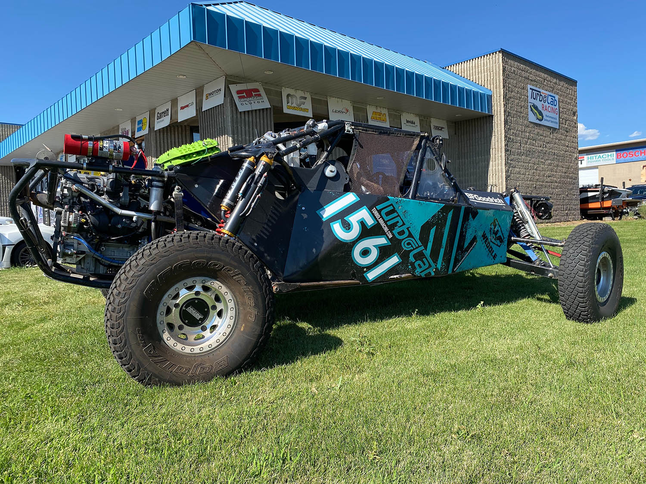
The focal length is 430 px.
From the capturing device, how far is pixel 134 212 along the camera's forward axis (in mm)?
3443

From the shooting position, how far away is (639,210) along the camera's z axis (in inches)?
899

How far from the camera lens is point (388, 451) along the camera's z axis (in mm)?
2064

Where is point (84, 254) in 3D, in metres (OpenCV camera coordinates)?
(-2.04, 0.11, 3.71)

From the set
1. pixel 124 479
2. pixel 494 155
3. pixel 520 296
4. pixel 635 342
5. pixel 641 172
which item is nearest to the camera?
pixel 124 479

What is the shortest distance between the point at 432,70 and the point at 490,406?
15365 mm

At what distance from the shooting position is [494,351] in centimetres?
345

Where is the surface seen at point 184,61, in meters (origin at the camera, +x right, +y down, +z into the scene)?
(-3.09, -4.04, 9.66)

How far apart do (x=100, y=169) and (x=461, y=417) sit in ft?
9.59

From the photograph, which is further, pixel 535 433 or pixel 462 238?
pixel 462 238

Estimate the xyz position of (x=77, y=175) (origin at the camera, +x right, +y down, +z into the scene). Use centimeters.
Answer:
(-214, -58, 377)

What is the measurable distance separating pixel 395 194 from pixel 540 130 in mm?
18228

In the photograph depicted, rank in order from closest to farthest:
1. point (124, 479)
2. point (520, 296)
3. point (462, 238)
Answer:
1. point (124, 479)
2. point (462, 238)
3. point (520, 296)

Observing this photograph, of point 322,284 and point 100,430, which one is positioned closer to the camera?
point 100,430

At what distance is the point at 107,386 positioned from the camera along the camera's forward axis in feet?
8.98

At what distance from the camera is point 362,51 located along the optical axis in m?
12.5

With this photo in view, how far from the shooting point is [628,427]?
90.5 inches

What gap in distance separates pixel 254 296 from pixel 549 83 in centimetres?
2153

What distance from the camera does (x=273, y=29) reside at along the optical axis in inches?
379

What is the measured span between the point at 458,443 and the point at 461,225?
2.79 m

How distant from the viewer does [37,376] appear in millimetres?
2951

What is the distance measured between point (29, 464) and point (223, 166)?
7.74ft

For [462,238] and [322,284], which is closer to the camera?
[322,284]
